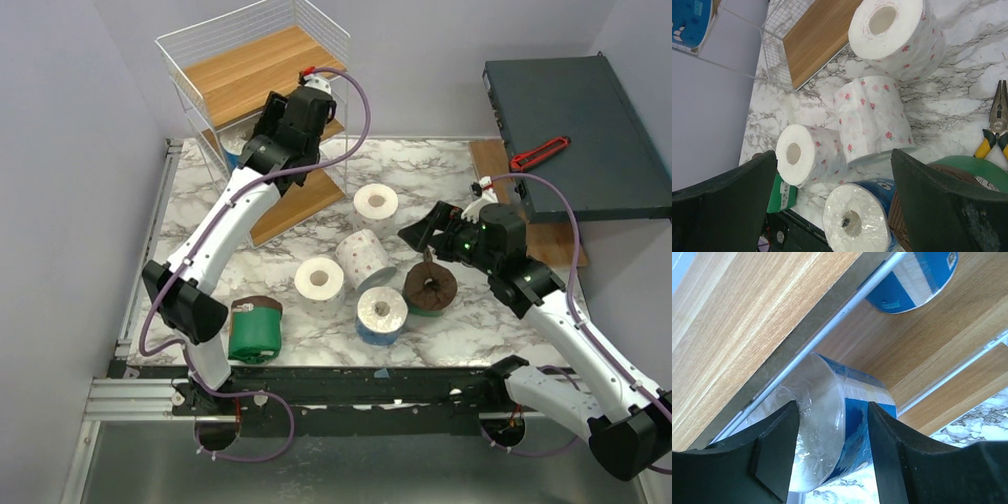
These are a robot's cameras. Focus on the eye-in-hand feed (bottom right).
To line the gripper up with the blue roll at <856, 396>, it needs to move 1.7 cm right.
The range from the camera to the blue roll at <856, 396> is 14.2 cm.
